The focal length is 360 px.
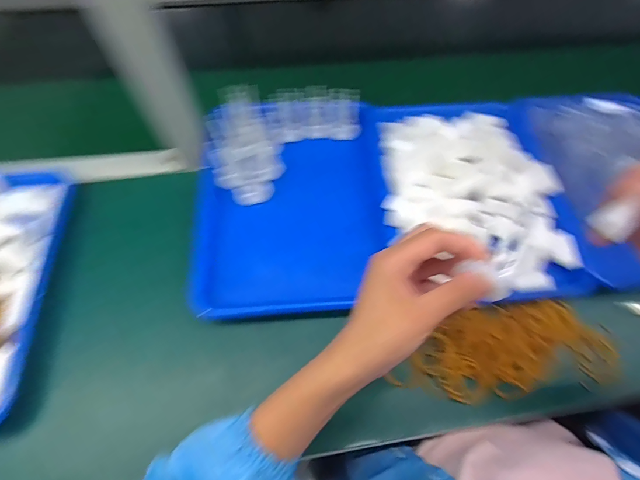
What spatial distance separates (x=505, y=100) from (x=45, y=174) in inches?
40.13

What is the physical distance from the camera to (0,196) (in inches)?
20.42

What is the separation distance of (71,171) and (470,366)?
59.2cm

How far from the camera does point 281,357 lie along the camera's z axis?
0.433 meters

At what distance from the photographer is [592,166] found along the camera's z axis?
1.722ft

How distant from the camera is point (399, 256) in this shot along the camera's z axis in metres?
0.252

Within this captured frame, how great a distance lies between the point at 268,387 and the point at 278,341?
0.052 metres

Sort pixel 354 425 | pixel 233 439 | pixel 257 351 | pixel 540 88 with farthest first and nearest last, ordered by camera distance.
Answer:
1. pixel 540 88
2. pixel 257 351
3. pixel 354 425
4. pixel 233 439

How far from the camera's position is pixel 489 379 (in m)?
0.406

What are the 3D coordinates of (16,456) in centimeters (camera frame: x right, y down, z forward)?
(-30.9, 22.2, 39.7)

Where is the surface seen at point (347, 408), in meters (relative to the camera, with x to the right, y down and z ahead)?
(0.033, 0.190, 0.407)

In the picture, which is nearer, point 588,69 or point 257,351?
point 257,351

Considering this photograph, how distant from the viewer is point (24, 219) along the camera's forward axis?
50.8cm

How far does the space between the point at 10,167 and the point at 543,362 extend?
75.3 centimetres

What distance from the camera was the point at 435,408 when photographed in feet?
1.316

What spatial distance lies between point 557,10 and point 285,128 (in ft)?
2.053

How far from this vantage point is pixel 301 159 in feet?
1.746

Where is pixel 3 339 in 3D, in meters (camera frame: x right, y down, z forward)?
(-0.351, 0.112, 0.434)

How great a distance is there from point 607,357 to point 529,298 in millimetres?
119

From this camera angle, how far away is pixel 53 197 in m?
0.521

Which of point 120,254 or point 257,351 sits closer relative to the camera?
point 257,351

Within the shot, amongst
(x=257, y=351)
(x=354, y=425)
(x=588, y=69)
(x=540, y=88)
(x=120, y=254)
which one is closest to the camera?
(x=354, y=425)
